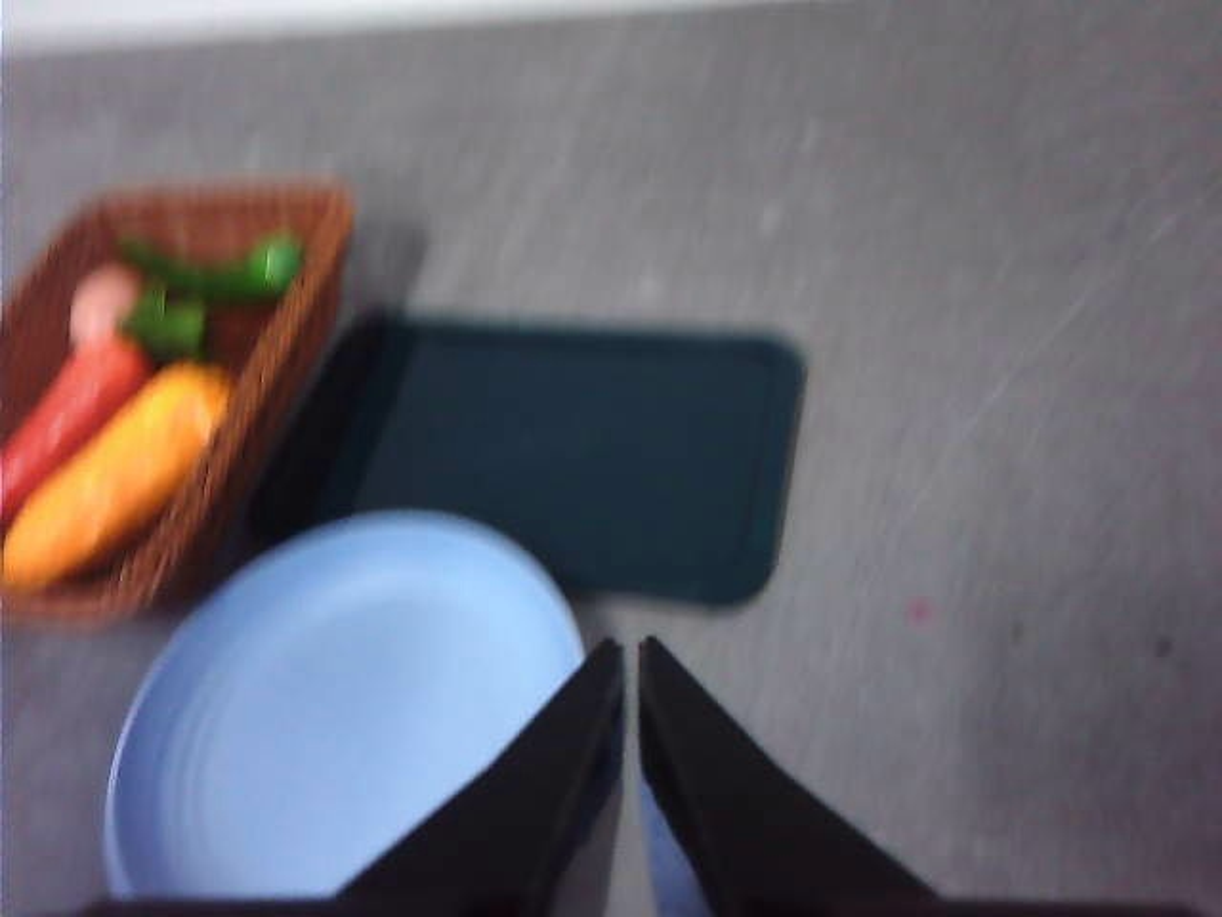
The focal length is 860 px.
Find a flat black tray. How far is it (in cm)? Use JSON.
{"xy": [575, 459], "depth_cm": 42.9}
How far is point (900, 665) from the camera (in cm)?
34.9
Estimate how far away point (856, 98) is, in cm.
57.1
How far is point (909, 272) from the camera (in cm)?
47.3
